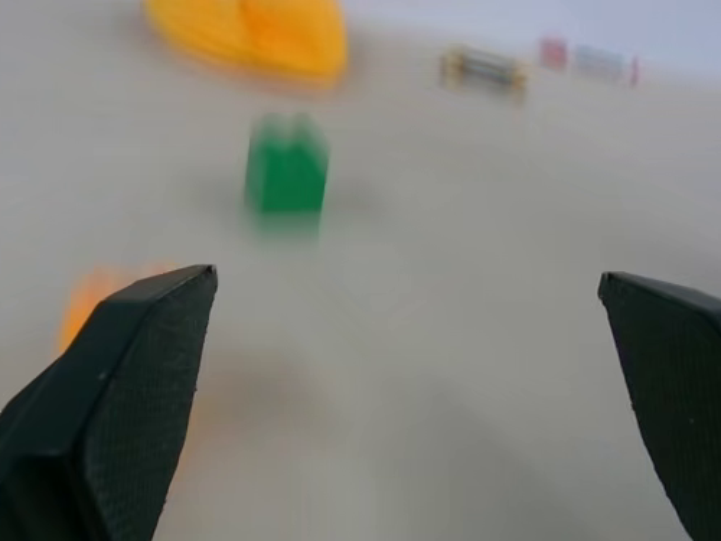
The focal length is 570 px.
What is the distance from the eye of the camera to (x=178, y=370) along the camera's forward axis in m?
0.083

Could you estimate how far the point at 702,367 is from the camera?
7.4cm

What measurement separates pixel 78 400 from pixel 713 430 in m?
0.076

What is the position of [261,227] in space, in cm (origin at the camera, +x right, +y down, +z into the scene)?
(-4.4, -1.9, 25.5)

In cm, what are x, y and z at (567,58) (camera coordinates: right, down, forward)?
(26.3, -27.0, 70.6)

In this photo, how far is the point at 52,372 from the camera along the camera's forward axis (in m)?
0.065

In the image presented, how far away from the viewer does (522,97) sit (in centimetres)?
52.6

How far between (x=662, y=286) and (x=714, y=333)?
0.019m

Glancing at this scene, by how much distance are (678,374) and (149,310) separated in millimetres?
73

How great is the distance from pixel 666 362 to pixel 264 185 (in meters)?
0.208

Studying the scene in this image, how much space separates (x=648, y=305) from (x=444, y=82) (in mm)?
464

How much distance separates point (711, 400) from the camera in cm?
7.2

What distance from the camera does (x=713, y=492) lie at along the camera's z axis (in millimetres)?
70

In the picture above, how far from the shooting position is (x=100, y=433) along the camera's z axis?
61 mm

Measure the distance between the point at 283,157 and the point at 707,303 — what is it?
0.699ft

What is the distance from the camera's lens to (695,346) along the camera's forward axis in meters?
0.075

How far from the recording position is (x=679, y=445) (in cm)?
7.7

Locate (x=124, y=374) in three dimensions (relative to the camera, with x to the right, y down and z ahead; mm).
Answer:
(-27, 12, 67)
